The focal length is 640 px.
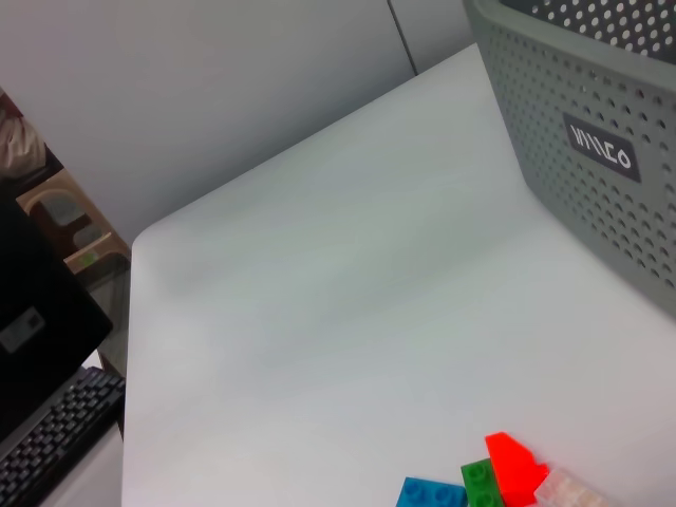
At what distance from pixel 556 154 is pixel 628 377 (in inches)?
4.83

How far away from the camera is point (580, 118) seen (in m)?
0.299

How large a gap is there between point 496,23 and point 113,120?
0.491 m

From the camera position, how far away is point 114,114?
68.4 centimetres

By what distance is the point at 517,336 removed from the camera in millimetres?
368

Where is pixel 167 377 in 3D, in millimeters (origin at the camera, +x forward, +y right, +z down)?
(487, -134, 91)

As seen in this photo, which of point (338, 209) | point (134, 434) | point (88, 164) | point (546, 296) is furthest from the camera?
point (88, 164)

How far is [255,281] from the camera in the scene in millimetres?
534

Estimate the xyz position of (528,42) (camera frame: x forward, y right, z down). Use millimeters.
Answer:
(312, 89, -104)

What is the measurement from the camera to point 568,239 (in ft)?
1.339

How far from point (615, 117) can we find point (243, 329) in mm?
313

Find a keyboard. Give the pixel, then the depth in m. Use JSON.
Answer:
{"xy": [53, 433], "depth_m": 0.806}

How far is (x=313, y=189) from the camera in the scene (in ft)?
2.001

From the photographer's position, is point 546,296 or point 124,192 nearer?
point 546,296

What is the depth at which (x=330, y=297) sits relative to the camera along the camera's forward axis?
0.473 metres

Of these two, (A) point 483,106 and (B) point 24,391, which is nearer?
(A) point 483,106

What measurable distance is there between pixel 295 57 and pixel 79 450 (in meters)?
0.529

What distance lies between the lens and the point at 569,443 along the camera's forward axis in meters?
0.306
